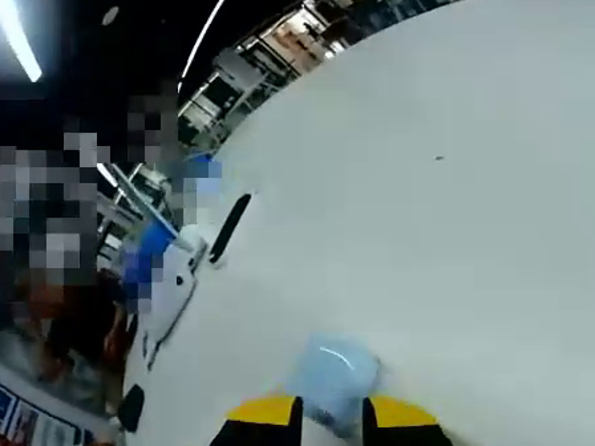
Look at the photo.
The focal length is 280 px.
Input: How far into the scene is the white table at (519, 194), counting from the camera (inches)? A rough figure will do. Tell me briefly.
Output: Depth: 5 inches.
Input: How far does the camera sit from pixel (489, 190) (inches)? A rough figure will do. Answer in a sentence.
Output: It's 5 inches away.
